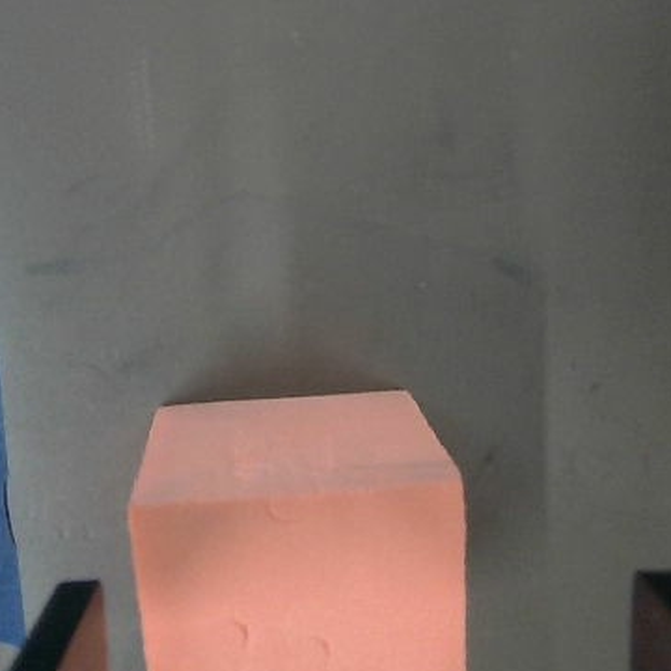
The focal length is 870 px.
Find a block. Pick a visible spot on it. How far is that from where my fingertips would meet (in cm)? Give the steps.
Where the fingertips would meet: at (362, 595), depth ≈ 16.0 cm
Block: at (297, 524), depth ≈ 15.6 cm
Ahead = object depth − fingertip depth = 15.6 − 16.0 = -0.4 cm
Right of the fingertips ≈ -1.2 cm
Down from the fingertips ≈ -1.4 cm
Distance = √(ahead² + right² + down²) = √((-0.4)² + (-1.2)² + (-1.4)²) = 1.9 cm
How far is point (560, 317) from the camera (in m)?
0.21
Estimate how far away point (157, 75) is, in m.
0.20
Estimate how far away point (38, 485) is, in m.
0.21
